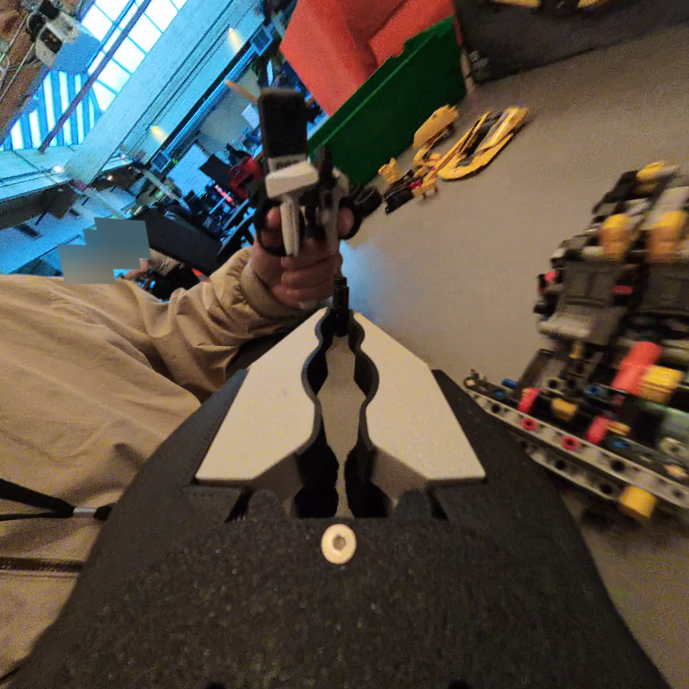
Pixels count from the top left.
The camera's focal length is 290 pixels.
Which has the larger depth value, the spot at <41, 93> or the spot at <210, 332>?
the spot at <41, 93>
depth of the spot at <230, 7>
4.62 m
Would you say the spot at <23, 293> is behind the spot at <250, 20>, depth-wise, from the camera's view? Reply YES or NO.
NO
